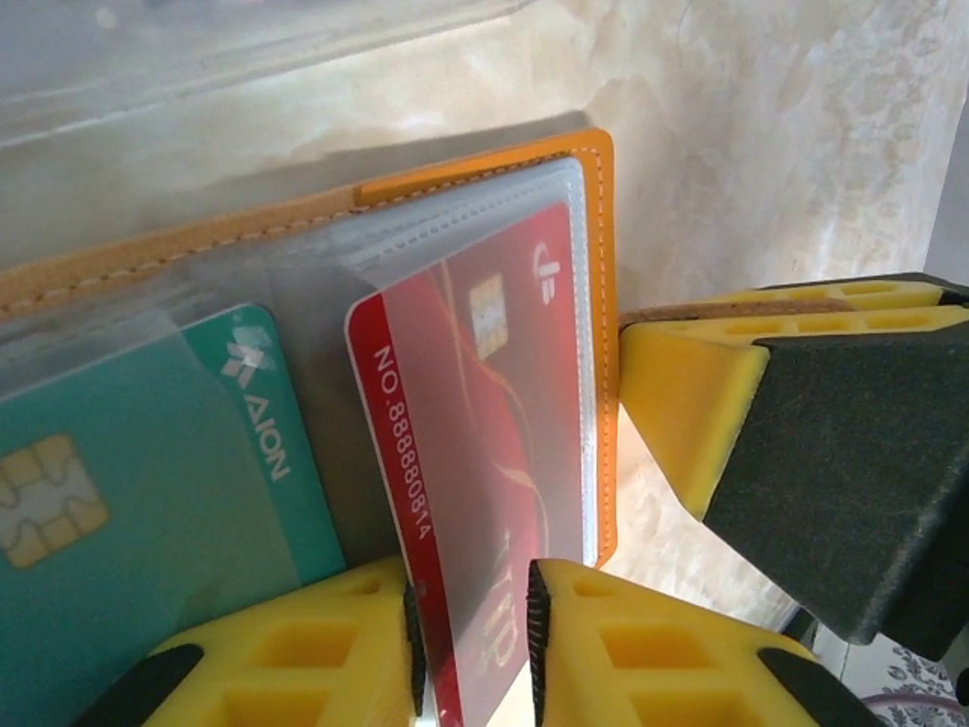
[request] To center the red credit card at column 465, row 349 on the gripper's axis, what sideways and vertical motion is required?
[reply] Left 0.2 centimeters; up 3.7 centimeters.
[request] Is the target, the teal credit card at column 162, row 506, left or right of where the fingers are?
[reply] Left.
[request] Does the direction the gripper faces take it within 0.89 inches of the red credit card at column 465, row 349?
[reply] No.
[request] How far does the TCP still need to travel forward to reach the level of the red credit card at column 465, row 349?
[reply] About 0.9 centimeters.
